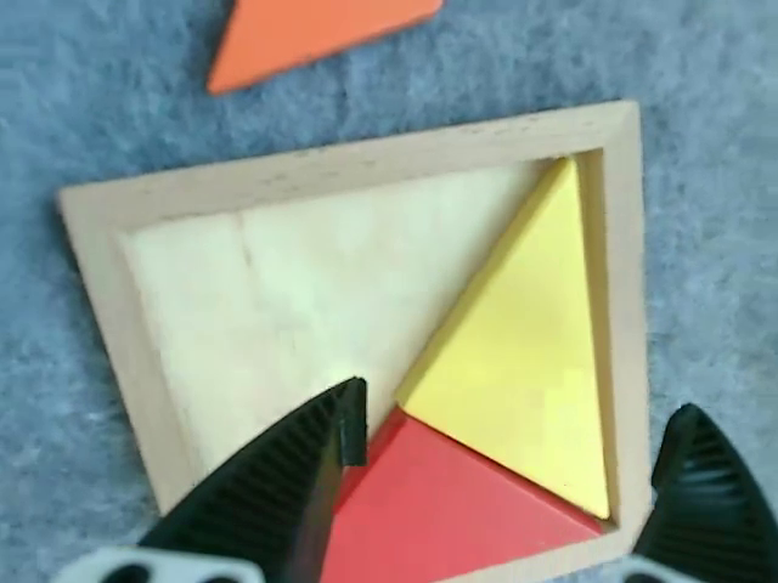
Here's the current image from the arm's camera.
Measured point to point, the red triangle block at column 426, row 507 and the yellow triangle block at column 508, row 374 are 38 mm apart.
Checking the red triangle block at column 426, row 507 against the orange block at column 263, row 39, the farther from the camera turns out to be the red triangle block.
